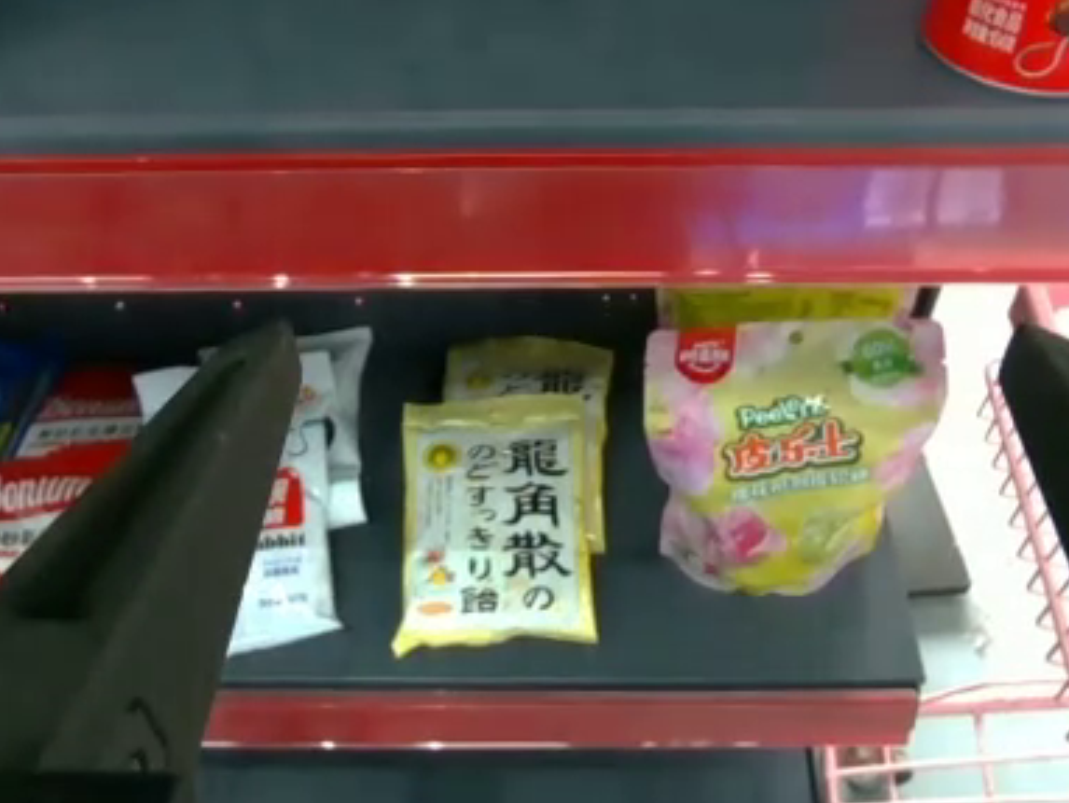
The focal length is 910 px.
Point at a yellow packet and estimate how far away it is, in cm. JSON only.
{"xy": [496, 451], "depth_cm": 67.1}
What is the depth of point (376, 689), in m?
0.61
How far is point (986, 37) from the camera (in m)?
0.27
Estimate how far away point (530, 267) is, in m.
0.28
